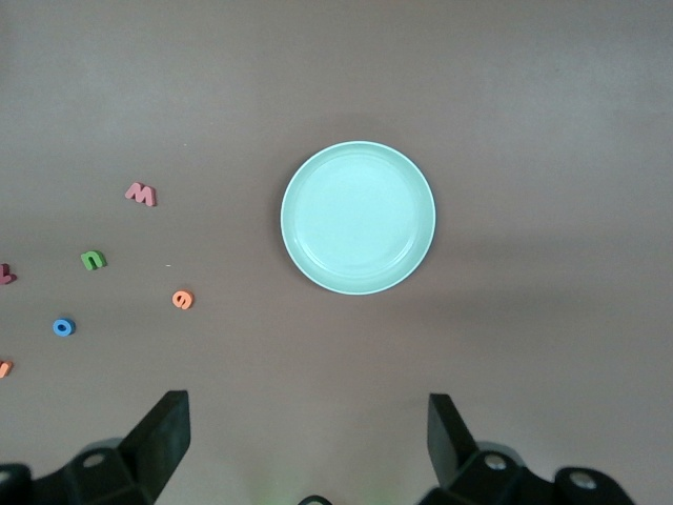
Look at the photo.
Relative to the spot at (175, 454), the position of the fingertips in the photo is higher.
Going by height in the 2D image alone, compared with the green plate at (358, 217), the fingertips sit lower.
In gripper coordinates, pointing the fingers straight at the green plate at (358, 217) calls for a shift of 0.039 m to the right and 0.064 m up.
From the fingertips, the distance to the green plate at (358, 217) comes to 0.394 m.
